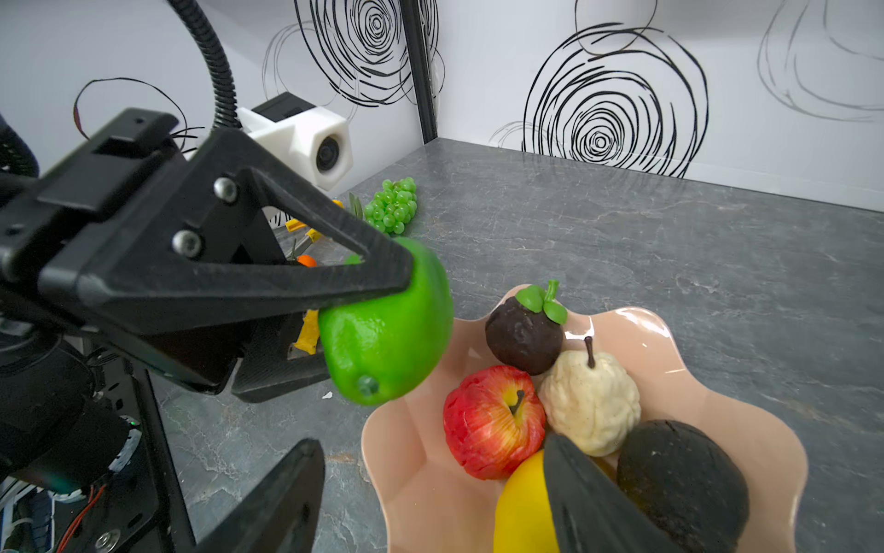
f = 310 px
(1) To crop this photo so the dark avocado at pixel x=679, y=477 stays in but the yellow lemon at pixel x=523, y=515 is cut off, which side should I trim from, left or right?
Solution: left
(2) To keep a tool well away from the dark avocado at pixel x=679, y=477, on which side of the red apple at pixel x=492, y=415 should it wait, right or left in the image?
Solution: left
(3) Would a line sliding down from the top of the photo reach the red apple at pixel x=492, y=415 before the yellow lemon at pixel x=523, y=515?
Solution: yes
